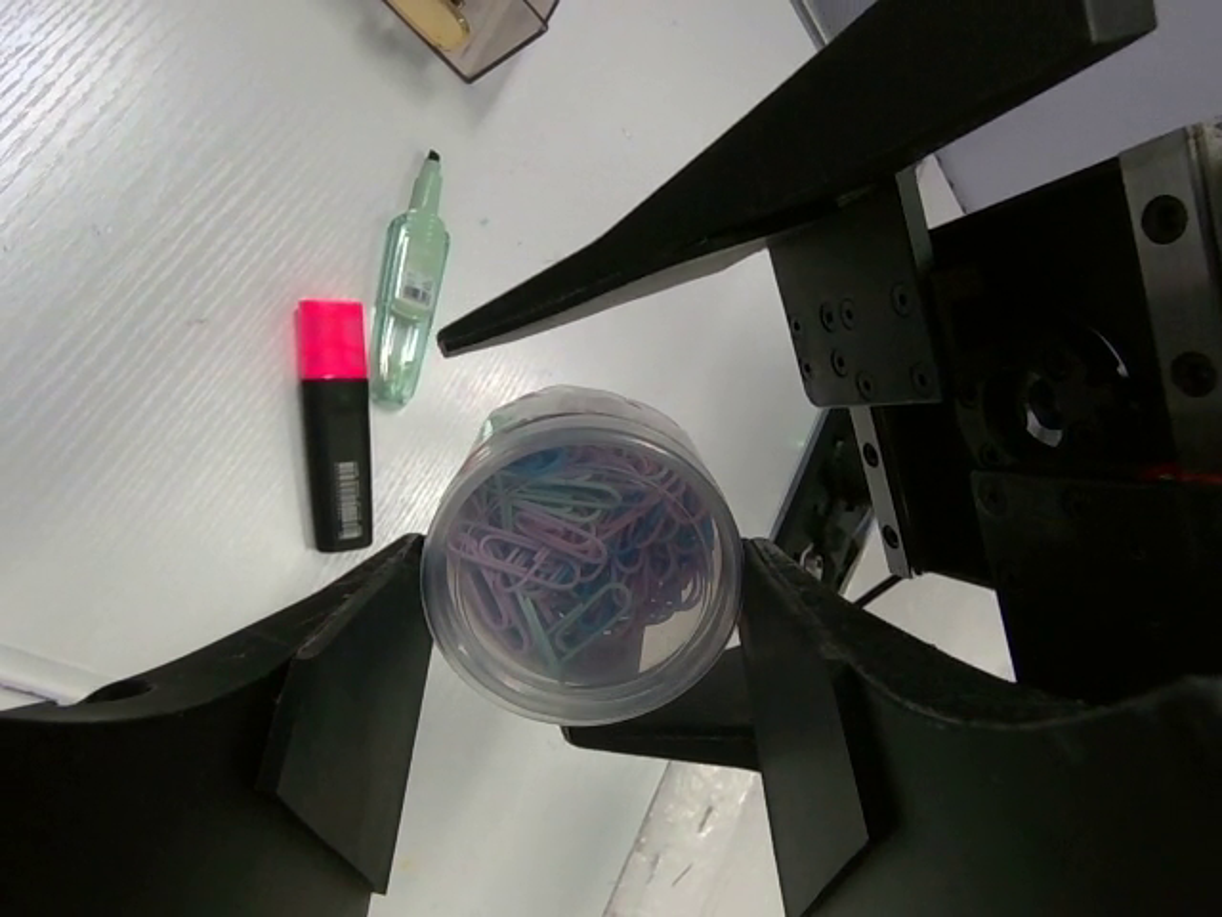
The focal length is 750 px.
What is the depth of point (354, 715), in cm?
10.1
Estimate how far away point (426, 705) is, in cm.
35.3
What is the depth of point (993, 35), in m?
0.09
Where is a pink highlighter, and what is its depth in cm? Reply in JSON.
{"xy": [333, 363], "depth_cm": 30.3}
